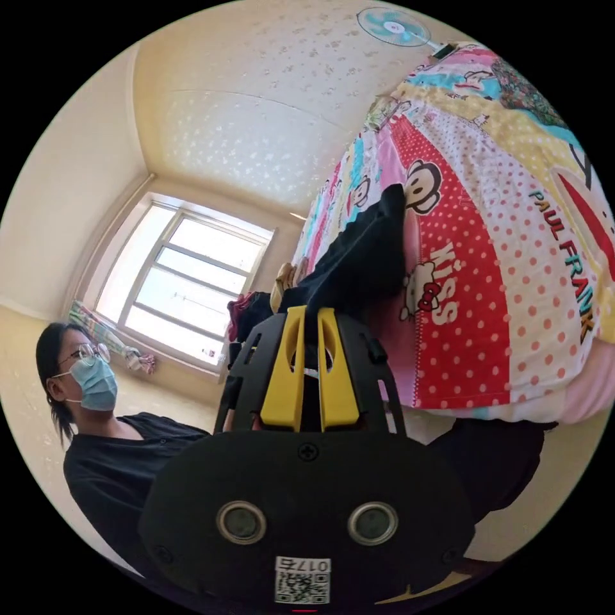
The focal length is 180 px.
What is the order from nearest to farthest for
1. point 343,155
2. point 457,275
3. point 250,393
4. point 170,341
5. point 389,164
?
point 250,393 < point 457,275 < point 389,164 < point 343,155 < point 170,341

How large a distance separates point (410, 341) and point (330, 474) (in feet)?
0.63

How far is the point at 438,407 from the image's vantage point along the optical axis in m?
0.13

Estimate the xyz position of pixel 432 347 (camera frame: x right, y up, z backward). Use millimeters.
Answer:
(133, -37, -163)

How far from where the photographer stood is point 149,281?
4.940 feet

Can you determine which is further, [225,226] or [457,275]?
[225,226]

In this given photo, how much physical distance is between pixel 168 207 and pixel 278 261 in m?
1.77

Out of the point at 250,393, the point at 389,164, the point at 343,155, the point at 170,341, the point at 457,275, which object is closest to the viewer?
the point at 250,393

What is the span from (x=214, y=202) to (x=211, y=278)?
0.95 metres

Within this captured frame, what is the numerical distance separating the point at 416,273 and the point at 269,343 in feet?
0.72

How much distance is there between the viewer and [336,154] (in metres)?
1.11

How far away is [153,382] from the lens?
1.23 meters

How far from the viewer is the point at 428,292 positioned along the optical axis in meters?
0.19

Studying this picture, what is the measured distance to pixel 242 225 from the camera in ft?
6.18

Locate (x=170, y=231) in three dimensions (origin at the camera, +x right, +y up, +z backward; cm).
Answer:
(-171.2, 100.6, -168.2)

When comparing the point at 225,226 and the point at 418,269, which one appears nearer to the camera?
the point at 418,269

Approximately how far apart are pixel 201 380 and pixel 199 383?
0.04m

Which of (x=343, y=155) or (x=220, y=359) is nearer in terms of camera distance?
(x=343, y=155)

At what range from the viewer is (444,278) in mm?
173

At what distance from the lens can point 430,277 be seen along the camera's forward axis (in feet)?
0.62

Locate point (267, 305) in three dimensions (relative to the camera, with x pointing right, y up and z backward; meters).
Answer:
(-0.240, 0.043, -1.021)

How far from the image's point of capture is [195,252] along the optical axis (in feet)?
5.72

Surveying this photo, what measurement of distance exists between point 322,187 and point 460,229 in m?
1.70
